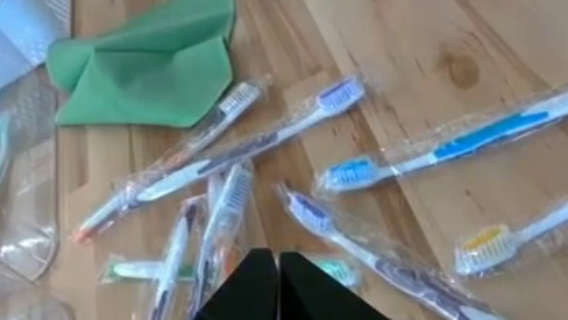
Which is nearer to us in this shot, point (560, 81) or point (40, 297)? Point (560, 81)
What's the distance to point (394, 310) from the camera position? Roughly 277 mm
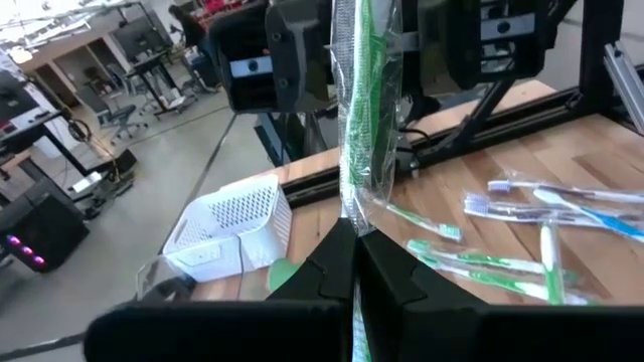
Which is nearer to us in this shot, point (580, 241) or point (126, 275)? Point (580, 241)
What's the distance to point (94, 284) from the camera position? Roughly 2373 mm
